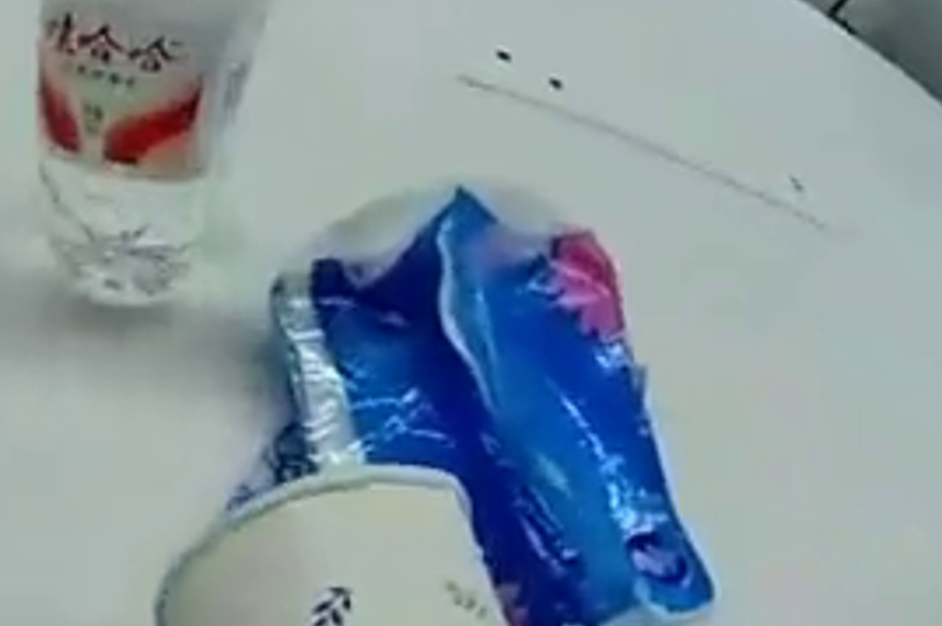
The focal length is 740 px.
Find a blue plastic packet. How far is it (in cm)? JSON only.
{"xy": [449, 330], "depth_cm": 20.0}
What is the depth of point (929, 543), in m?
0.32
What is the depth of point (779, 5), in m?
0.75
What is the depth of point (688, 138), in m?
0.42
